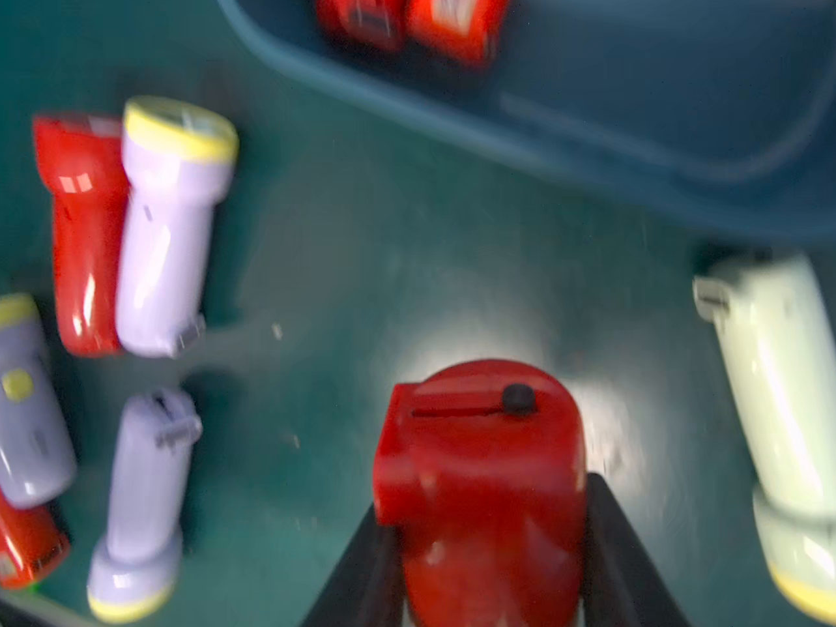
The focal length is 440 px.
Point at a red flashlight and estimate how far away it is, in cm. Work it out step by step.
Location: (76, 142)
Opposite edges: (75, 114), (106, 354)
Size in pixels = sqrt((106 - 75)^2 + (354 - 114)^2) = 242 px
Real size: about 11.9 cm
Distance from the camera = focal length * real size / size in pixels = 440 * 11.9 / 242 = 21.6 cm
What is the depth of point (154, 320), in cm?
22.8
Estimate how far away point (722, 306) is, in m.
0.164
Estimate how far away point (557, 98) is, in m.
0.192
